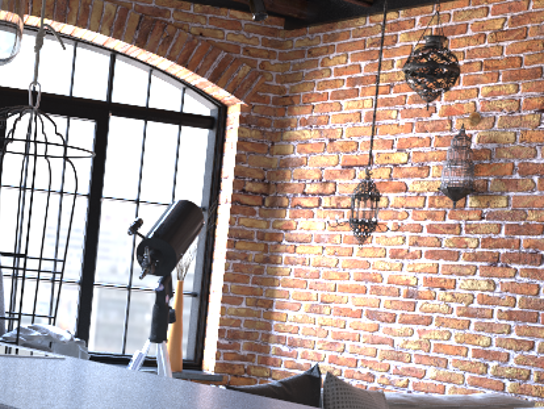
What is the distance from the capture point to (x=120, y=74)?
4455 centimetres

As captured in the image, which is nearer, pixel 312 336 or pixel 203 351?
pixel 312 336

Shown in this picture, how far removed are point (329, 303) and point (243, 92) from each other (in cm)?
135

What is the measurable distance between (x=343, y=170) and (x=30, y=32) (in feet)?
6.42

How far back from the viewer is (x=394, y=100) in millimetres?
6344

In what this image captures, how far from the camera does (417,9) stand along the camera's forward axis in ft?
20.7

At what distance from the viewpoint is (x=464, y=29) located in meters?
6.06

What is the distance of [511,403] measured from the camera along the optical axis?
5196 mm

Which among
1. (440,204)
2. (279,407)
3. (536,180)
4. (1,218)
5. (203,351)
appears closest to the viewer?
(279,407)

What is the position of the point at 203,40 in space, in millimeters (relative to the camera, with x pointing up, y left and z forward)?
(943, 405, 6869)

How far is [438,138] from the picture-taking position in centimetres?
608

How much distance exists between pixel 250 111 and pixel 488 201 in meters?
1.74

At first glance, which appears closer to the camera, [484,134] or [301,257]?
[484,134]

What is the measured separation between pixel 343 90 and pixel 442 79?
2.30 ft

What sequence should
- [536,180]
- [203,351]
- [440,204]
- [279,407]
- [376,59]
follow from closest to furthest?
[279,407] < [536,180] < [440,204] < [376,59] < [203,351]

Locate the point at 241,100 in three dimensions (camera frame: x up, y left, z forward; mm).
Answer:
(599, 186, 6910)

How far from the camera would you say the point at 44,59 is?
4406 centimetres

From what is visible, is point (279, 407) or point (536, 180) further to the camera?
point (536, 180)

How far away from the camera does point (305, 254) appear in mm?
6710

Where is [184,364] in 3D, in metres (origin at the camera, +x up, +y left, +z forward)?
(-0.96, 0.52, 6.98)

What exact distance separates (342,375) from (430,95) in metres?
1.63

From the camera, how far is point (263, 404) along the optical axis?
6.12 ft

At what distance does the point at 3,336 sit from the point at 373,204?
2069mm
